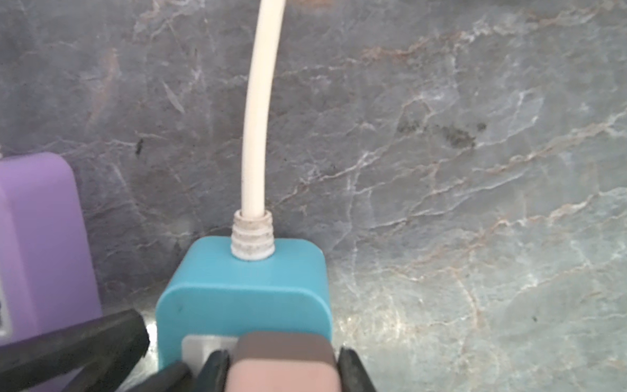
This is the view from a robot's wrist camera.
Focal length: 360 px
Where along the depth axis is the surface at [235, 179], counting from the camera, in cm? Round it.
12 centimeters
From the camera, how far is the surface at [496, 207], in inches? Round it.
5 inches
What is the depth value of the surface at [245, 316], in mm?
98 millimeters
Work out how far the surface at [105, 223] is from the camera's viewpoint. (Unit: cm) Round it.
12 centimeters
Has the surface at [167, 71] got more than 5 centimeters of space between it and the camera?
yes
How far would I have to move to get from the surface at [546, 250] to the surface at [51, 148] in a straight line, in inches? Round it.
7 inches
